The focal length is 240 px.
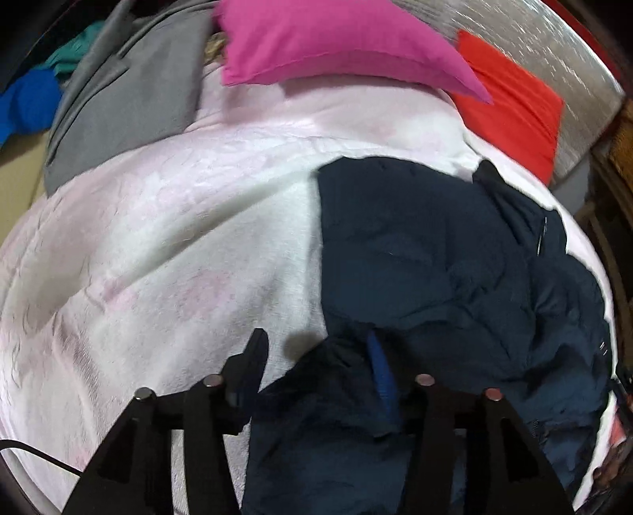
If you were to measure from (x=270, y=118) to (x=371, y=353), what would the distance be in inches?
12.23

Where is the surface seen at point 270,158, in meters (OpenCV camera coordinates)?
(-0.046, -0.113, 0.219)

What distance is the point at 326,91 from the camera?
0.879 feet

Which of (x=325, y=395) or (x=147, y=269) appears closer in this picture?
(x=325, y=395)

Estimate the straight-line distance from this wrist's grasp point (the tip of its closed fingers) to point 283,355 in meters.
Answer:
0.025

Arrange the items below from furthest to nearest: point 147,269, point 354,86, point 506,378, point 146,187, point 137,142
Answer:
point 354,86, point 137,142, point 146,187, point 147,269, point 506,378

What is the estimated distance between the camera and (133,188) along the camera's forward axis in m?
0.187

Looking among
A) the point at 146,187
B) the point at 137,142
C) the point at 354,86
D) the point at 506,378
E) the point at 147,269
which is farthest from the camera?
the point at 354,86

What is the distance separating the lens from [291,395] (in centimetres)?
11.7

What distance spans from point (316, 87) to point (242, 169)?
182mm

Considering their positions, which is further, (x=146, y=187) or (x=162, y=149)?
(x=162, y=149)

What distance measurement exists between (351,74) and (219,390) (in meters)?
0.375

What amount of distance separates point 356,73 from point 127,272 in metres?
0.332

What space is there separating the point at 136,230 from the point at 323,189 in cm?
16.1

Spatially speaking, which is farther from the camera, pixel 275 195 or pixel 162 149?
pixel 162 149

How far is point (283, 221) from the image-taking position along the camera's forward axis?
183mm

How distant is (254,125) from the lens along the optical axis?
27.1 cm

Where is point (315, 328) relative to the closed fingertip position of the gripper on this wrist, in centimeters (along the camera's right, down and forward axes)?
(0.0, 0.0, 1.8)

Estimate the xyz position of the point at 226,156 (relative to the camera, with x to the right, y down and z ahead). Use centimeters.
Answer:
(-9.3, -12.0, 22.0)

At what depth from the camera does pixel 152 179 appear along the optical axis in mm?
195

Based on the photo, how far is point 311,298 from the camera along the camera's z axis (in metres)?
0.158

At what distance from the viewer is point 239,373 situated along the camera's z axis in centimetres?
8.1

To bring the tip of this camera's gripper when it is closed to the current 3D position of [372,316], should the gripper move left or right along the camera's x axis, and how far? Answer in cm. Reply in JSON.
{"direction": "right", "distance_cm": 3.1}

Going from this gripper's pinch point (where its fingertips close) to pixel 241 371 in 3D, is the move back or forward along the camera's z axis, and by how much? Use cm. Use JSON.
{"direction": "back", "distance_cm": 4.8}

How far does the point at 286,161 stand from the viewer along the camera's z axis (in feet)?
0.716

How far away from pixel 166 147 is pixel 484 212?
0.370m

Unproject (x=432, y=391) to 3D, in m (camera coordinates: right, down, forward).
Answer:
(0.038, 0.039, 0.067)
